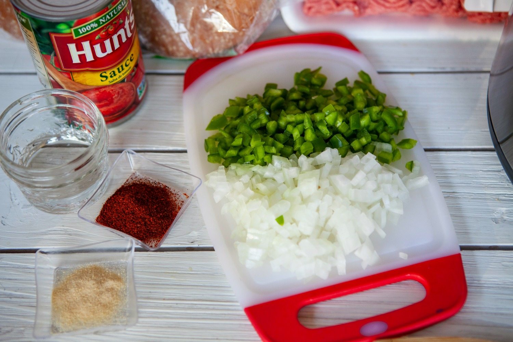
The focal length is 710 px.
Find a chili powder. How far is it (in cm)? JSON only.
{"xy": [142, 208], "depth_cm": 49.4}
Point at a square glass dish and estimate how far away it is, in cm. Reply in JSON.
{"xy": [141, 171], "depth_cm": 52.8}
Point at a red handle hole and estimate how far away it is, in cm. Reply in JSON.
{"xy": [362, 305], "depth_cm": 47.2}
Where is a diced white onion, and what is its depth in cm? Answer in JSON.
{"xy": [313, 208], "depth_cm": 47.5}
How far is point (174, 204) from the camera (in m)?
0.51
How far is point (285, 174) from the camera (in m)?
0.49
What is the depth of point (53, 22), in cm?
46.3
